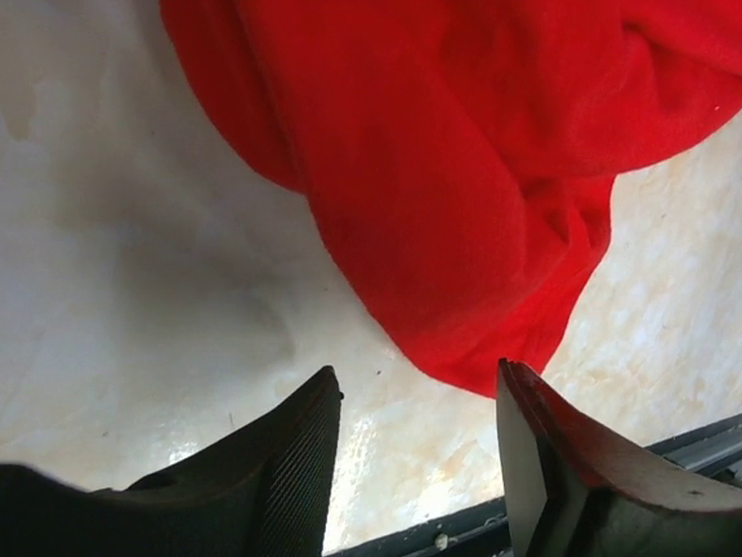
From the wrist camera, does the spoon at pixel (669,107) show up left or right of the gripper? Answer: I can't tell, because I don't see any spoon.
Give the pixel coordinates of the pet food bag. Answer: I can't tell, because I don't see any pet food bag.
What's the z-distance of the clothing at pixel (513,147) from the camera? Answer: Approx. 130 millimetres.
